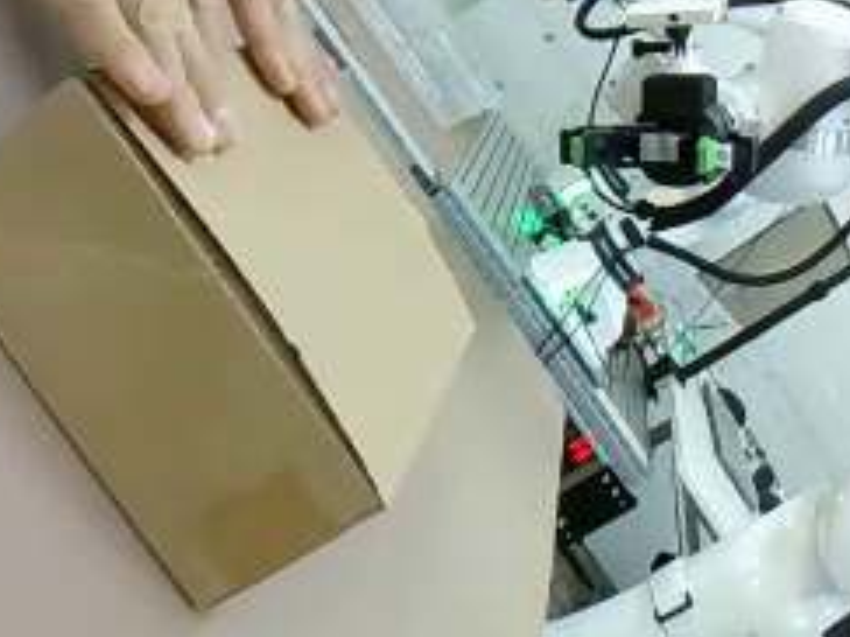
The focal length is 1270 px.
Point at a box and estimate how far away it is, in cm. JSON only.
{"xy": [239, 327], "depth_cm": 40.5}
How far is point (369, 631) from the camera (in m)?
0.572
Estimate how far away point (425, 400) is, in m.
0.493
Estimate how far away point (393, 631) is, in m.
0.595
